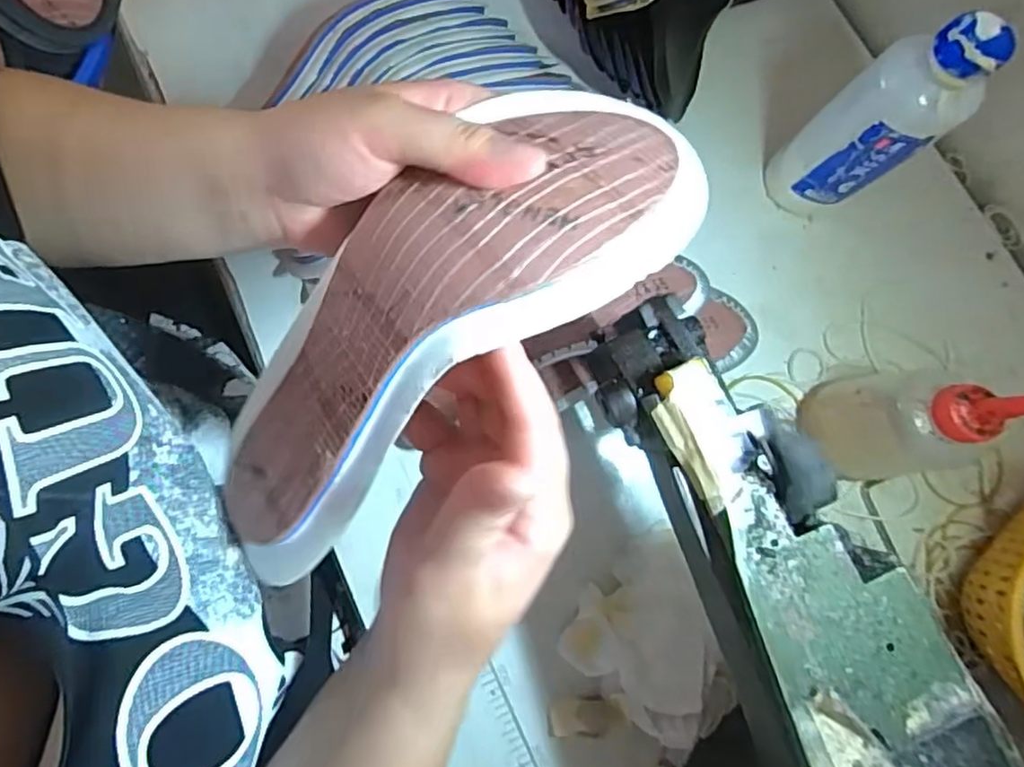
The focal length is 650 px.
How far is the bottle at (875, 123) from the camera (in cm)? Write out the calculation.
Opposite edges: (767, 195), (1010, 24)
Physical size ≈ 18.3 cm
Size in the image = √((1010 − 767)² + (195 − 24)²) = 297 px
Distance = focal length × physical size ÷ size in the image = 650 × 18.3 ÷ 297 = 40.1 cm
